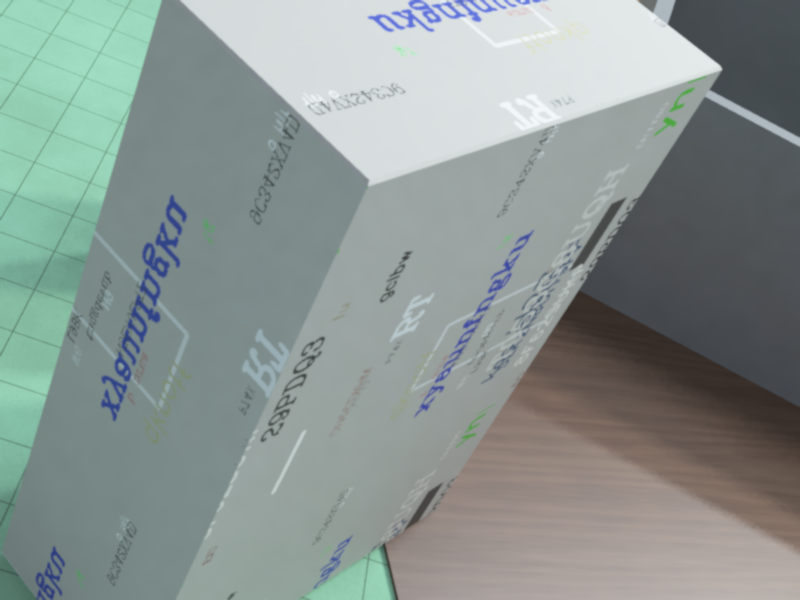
Compute the depth of pixel 439,377 in camera coordinates.
=> 35.0 centimeters.
So how far away from us is pixel 689,20 in this picture?
=> 71.0 centimeters.
For this image, determine the depth of pixel 743,332.
=> 59.0 centimeters.
Find the depth of pixel 736,25.
=> 70.4 centimeters.
